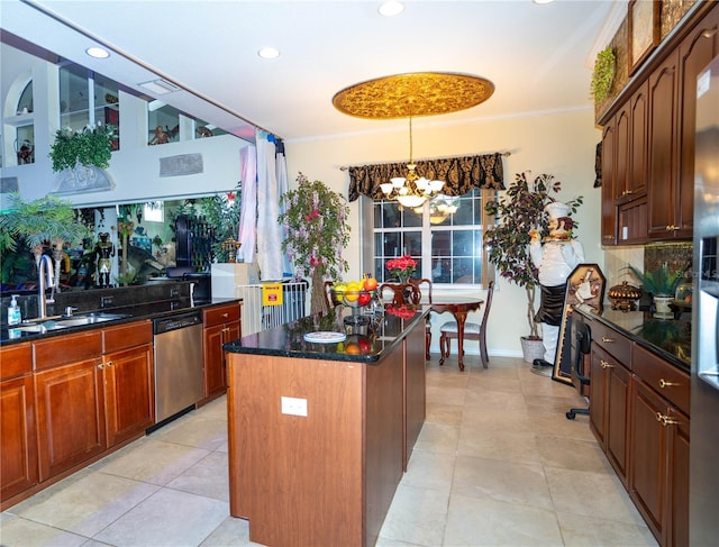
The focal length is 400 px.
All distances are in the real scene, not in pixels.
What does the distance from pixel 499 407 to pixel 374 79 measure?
3.11 m

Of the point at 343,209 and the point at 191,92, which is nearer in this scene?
the point at 191,92

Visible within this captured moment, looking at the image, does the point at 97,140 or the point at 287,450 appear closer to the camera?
the point at 287,450

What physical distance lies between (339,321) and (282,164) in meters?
3.73

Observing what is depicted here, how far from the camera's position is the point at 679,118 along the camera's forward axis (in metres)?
2.00

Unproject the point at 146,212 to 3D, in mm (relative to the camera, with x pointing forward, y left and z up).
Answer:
(6727, 3558, 1014)

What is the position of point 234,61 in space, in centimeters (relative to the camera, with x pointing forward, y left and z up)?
(334, 104, 176)

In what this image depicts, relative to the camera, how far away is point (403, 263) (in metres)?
4.61

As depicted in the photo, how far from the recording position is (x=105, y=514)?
79.0 inches

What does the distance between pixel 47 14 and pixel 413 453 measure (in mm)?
3759

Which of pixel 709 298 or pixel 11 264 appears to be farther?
pixel 11 264

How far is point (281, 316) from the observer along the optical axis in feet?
17.1

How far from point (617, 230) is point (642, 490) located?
74.7 inches

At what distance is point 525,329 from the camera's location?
4887 mm

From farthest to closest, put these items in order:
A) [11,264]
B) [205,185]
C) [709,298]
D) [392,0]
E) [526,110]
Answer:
[205,185] → [526,110] → [11,264] → [392,0] → [709,298]

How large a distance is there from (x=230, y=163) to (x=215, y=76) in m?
2.30

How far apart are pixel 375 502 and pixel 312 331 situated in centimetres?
81

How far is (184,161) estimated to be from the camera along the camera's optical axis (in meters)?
6.12

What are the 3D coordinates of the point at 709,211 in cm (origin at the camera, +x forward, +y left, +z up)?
(121, -105, 19)

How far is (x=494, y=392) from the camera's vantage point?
12.3ft

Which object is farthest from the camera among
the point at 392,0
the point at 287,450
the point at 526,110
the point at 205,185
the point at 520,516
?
the point at 205,185

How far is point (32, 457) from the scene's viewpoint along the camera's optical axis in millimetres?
2127

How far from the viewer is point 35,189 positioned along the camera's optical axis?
733 centimetres
